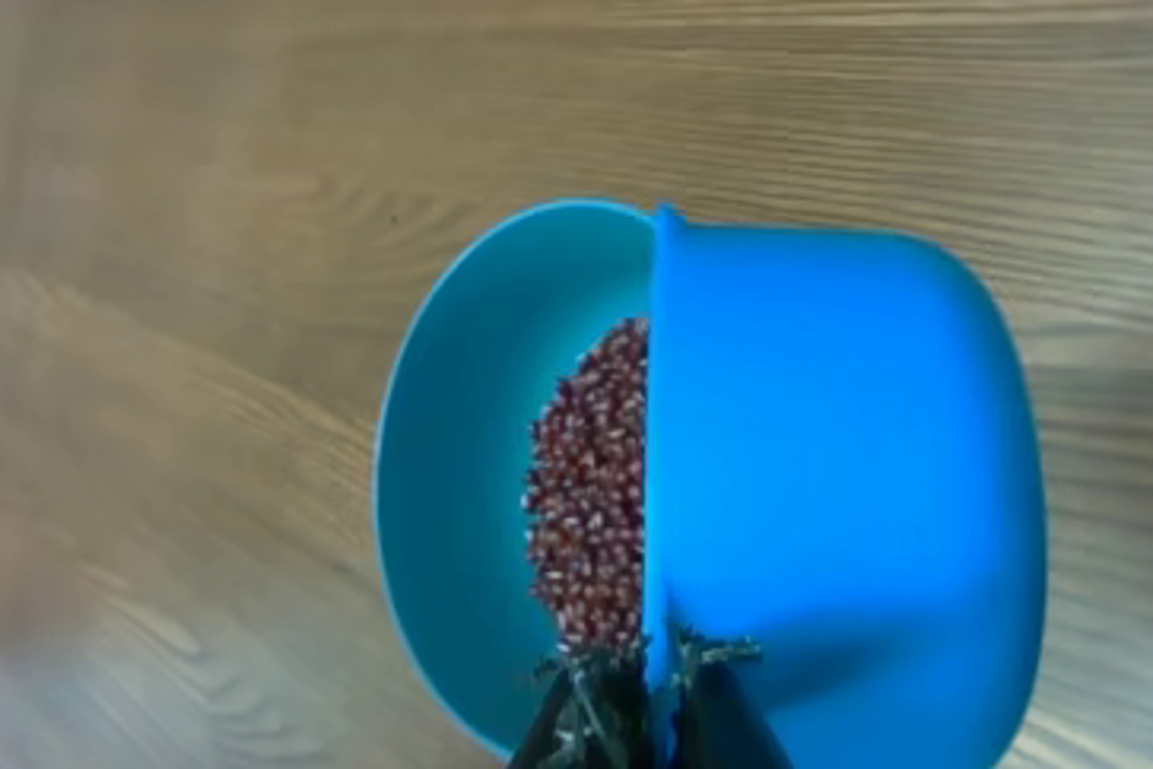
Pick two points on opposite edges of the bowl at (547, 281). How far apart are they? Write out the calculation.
Actual size ~ 16.0 cm
Opposite edges: (426, 685), (557, 200)
Size in pixels = sqrt((557 - 426)**2 + (685 - 200)**2) = 502 px
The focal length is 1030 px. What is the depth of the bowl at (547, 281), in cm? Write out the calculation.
Distance from the camera = focal length * actual size / size in pixels = 1030 * 16.0 / 502 = 32.8 cm
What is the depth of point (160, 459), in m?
0.659
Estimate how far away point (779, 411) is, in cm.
10.6
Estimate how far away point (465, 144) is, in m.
0.515
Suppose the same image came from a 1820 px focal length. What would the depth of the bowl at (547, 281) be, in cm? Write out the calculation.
Distance from the camera = focal length * actual size / size in pixels = 1820 * 16.0 / 502 = 58.0 cm
